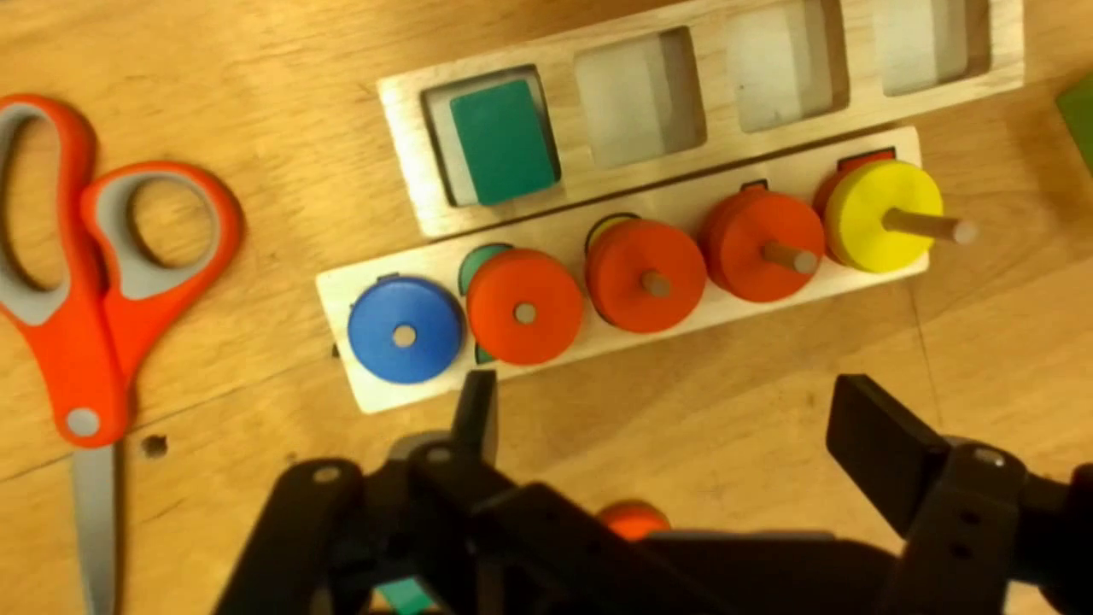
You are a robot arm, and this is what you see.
Prompt: Would a small pan to the right move the pale pegged board at (x=379, y=395) closer to the edge of the picture?
Response: yes

Prompt: Name the side of the blue disc at (x=405, y=364) where the yellow disc at (x=867, y=217) isn't, left or right.
Response: left

Prompt: If the blue disc at (x=405, y=364) were mistakenly moved to exactly where the yellow disc at (x=867, y=217) is, would it shift to the right or left?
Response: right

Prompt: In a top-to-bottom list of what's in the photo, would the blue disc at (x=405, y=364) be placed ahead of the green block at (x=504, y=141)?
Response: no

Prompt: Looking from the bottom of the picture upward, is the blue disc at (x=405, y=364) seen later than the green block at (x=504, y=141)?
Response: no

